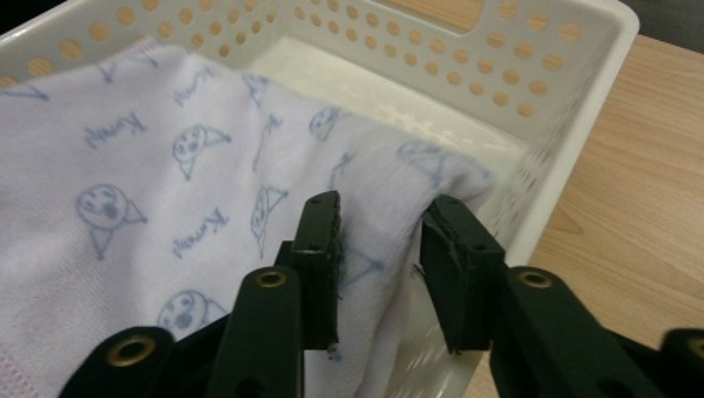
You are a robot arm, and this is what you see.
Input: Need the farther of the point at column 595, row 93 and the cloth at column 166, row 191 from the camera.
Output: the cloth at column 166, row 191
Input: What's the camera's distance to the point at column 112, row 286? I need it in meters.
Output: approximately 0.126 m
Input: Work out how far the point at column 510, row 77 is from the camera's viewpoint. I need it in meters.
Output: approximately 0.191 m
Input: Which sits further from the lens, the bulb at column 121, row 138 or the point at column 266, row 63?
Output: This photo doesn't show any bulb.
